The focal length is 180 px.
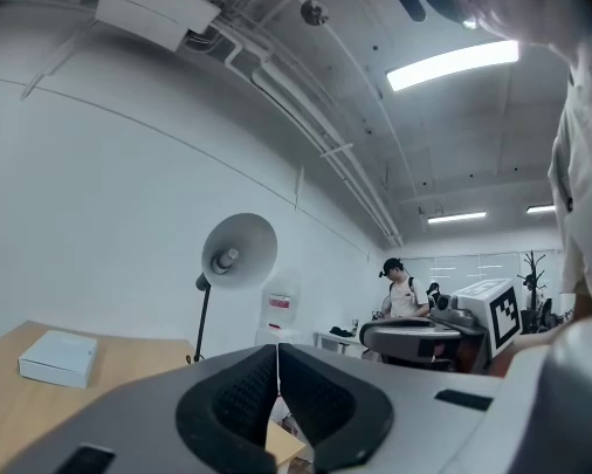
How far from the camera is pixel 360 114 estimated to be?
2.39m

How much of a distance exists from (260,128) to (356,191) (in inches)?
63.75

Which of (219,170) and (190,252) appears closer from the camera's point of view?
(190,252)

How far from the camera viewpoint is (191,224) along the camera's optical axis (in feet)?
3.59

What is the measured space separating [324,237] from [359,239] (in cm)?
138.1

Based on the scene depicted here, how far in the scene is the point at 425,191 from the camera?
3773 millimetres

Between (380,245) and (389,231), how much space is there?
1002 mm

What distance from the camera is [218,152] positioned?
1.32m

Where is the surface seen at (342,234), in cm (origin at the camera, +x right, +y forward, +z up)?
(74.8, 285.3, 4.2)

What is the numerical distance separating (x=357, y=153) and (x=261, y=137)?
6.375ft

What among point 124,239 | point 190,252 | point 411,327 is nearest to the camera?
point 411,327

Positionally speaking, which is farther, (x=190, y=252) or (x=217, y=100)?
(x=217, y=100)

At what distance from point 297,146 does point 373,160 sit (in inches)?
62.61

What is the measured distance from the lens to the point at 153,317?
804 mm

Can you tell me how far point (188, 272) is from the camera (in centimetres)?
103.6

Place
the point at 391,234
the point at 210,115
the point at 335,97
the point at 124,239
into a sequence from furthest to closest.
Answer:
the point at 391,234 → the point at 335,97 → the point at 210,115 → the point at 124,239

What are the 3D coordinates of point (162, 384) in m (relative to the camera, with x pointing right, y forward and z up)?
(-0.058, 0.049, -0.065)

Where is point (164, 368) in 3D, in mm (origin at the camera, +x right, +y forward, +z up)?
(-558, 514, -565)

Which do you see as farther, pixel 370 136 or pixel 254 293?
pixel 370 136

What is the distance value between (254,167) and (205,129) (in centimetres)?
55.9

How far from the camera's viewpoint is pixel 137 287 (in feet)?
2.51

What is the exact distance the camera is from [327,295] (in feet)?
7.55

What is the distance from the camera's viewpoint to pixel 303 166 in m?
2.25
